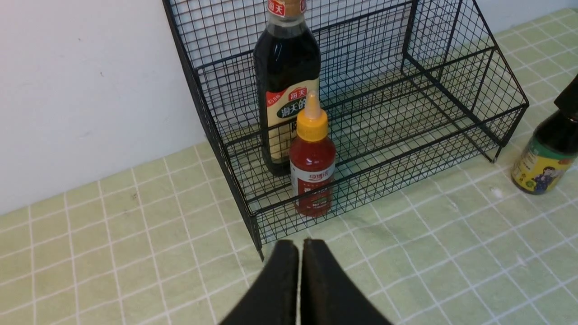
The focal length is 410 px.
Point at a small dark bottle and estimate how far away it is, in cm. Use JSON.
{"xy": [286, 53], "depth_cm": 39.4}
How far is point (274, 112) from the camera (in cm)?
44.3
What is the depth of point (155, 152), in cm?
61.7
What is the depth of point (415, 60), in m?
0.70
